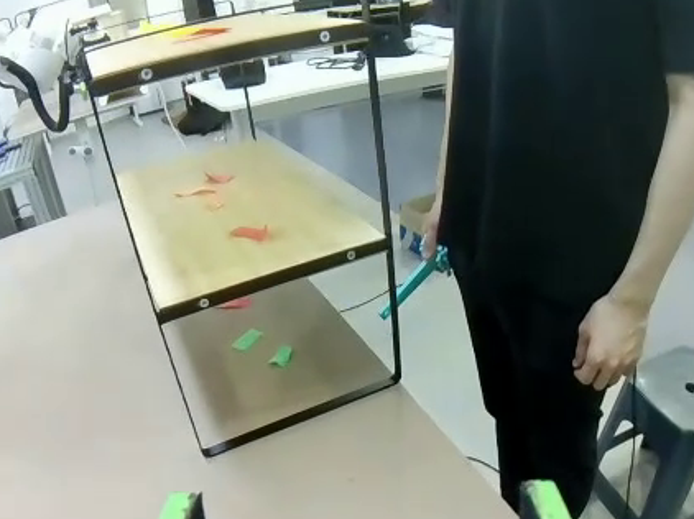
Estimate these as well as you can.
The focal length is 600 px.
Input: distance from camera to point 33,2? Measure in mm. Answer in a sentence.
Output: In this image, the depth of point 33,2 is roughly 5383 millimeters.
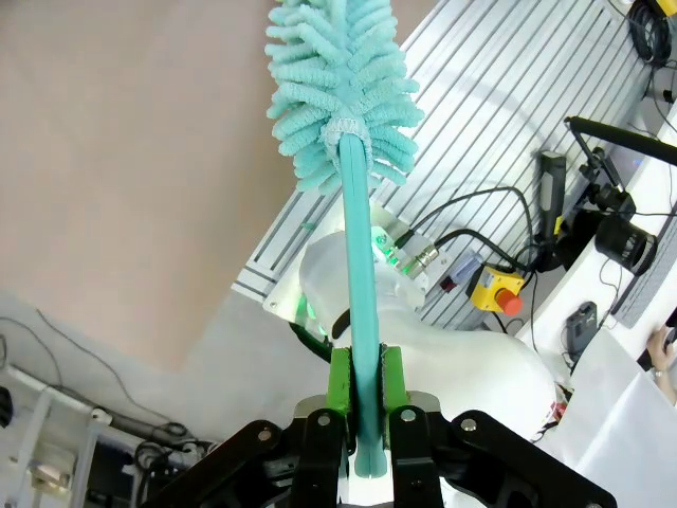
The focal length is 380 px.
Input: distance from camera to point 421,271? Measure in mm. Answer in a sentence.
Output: In this image, the depth of point 421,271 is roughly 585 millimeters.
